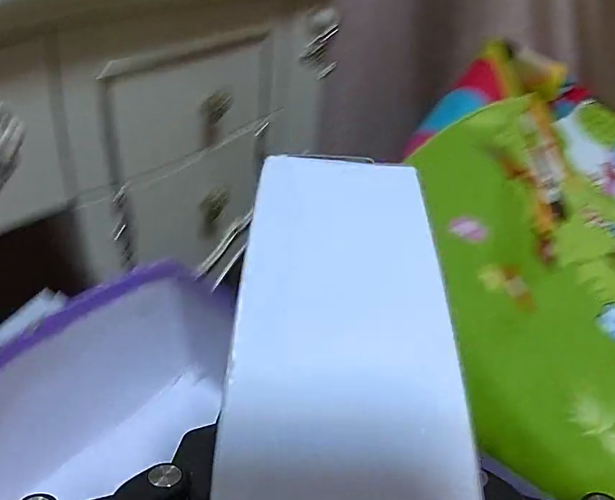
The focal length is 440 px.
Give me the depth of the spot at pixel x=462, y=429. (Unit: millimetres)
I'd estimate 67 mm.
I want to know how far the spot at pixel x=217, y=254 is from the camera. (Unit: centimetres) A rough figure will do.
The depth is 51 cm.
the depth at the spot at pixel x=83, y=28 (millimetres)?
It's about 271 mm away.
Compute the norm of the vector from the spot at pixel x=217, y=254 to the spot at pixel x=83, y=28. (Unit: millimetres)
It comes to 304 mm.
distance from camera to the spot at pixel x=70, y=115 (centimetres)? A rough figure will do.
Close to 30 cm.
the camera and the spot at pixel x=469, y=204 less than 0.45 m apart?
Yes
